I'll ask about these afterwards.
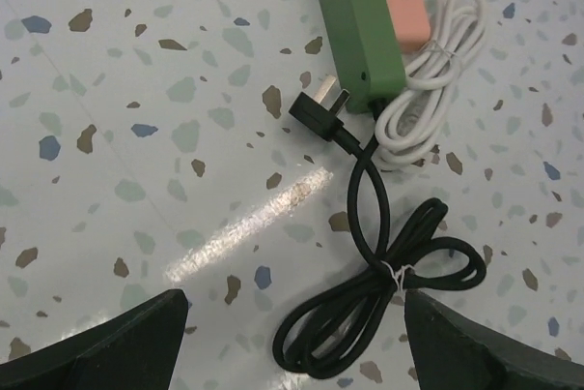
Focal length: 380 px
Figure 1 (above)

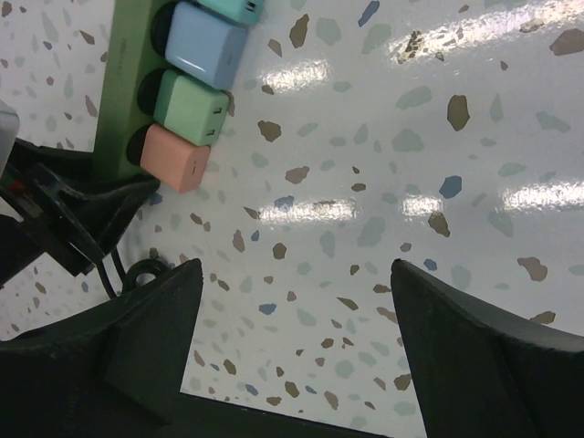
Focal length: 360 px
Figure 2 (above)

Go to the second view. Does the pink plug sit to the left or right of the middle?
Left

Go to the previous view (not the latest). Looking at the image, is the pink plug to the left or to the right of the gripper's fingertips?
Right

